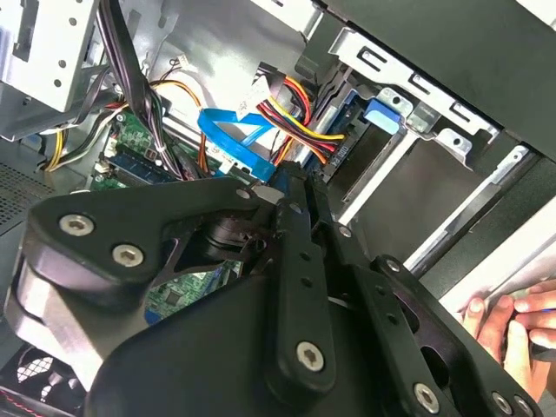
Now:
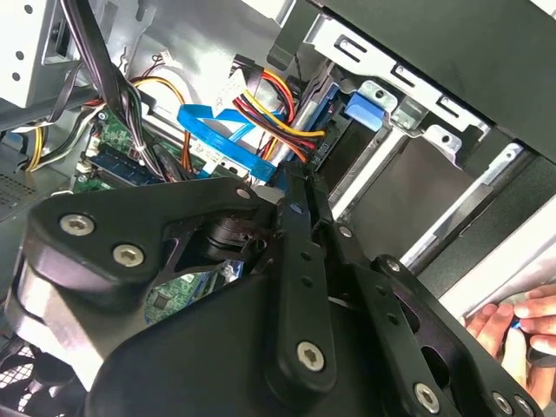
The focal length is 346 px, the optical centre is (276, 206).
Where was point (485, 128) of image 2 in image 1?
[494, 131]
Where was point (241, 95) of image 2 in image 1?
[265, 100]
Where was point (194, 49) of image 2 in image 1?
[209, 53]
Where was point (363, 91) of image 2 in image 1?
[381, 97]
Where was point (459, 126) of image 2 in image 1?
[470, 130]
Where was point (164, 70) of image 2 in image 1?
[181, 74]
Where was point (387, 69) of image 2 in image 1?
[405, 78]
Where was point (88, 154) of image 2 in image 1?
[106, 154]
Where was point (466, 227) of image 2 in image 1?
[475, 223]
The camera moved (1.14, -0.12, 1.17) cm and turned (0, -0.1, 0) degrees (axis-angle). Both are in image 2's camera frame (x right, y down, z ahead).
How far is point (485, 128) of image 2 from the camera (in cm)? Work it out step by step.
Match in image 1: (494, 131)
Lens distortion: small
With the camera's turn undone = (494, 131) rotated by (0, 0.1, 0) degrees = (495, 131)
Shift in x = 495 − 485 = 10 px
Pixels from centre = 495 − 276 = 219 px
Depth = (focal length × move right − pixels from centre × move ahead) / shift = (346 × 1.14 − 219 × 1.17) / 10 = (394.44 − 256.23) / 10 = 138.21 / 10 = 13.8 cm
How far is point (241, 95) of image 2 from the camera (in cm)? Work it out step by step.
Match in image 1: (265, 100)
Lens distortion: small
With the camera's turn undone = (265, 100) rotated by (0, 0.1, 0) degrees = (266, 100)
Shift in x = 266 − 241 = 25 px
Pixels from centre = 266 − 276 = -10 px
Depth = (focal length × move right − pixels from centre × move ahead) / shift = (346 × 1.14 − (-10) × 1.17) / 25 = (394.44 − (-11.7)) / 25 = 406.14 / 25 = 16.2 cm
